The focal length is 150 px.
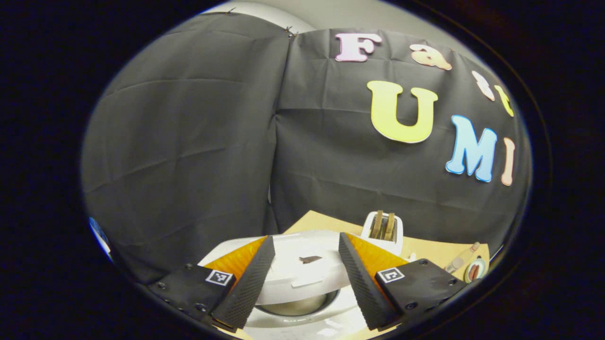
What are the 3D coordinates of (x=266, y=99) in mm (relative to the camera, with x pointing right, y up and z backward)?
(-206, 465, -734)

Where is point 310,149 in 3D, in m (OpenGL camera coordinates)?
(0.038, 0.138, -0.800)

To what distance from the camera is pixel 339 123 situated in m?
0.70

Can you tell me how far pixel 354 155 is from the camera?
2.282 feet

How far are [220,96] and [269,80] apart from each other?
314mm

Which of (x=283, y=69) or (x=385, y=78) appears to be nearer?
(x=385, y=78)

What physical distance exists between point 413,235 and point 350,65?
1.11 meters

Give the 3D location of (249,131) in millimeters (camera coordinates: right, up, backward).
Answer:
(-282, 242, -721)

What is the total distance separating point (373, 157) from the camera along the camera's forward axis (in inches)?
25.70

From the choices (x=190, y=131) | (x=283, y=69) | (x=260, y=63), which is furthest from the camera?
(x=283, y=69)

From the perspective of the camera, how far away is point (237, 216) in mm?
779

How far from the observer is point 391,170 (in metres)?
0.62

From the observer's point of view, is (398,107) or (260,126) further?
(260,126)

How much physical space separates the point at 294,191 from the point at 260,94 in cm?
67.6

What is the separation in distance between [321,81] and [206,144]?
0.70 meters

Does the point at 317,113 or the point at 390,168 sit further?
the point at 317,113

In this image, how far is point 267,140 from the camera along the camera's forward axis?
81.8 centimetres

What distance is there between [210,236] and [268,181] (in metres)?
0.53

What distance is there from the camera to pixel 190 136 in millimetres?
503

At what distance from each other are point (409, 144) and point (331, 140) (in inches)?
15.49

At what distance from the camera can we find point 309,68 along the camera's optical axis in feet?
2.27

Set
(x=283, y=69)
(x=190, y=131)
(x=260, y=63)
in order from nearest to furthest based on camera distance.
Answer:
(x=190, y=131) → (x=260, y=63) → (x=283, y=69)

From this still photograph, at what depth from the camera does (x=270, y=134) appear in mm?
829
